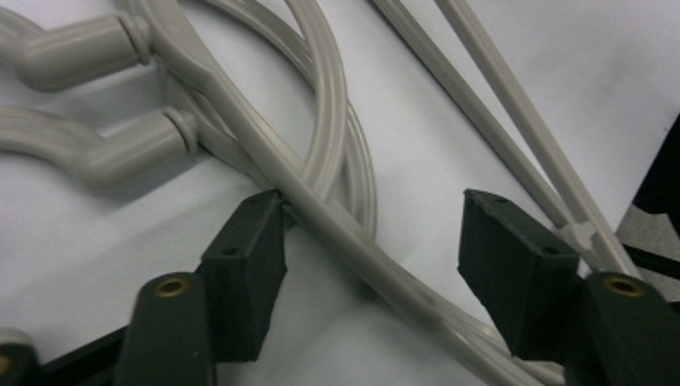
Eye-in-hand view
**I need the depth offset of the spot at pixel column 543, row 93 relative to the spot at pixel column 111, row 130, please. Use cm. Round it. Number only.**
9

**Tell me how far into the scene the spot at pixel column 321, row 366 sits, measured from the camera. Use cm. Round it. Number only.**
11

**Looking at this photo, what's the depth of the spot at pixel column 276, row 147 in cm? Round it. Number only.**
9

